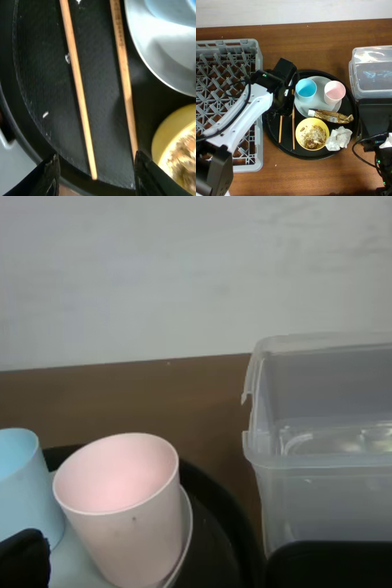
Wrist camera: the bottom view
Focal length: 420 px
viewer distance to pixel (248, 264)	57.0cm.
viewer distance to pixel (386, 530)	24.0cm.
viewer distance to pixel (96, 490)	28.3cm.
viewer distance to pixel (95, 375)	64.4cm.
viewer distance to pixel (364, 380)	37.8cm.
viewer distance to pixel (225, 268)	57.7cm.
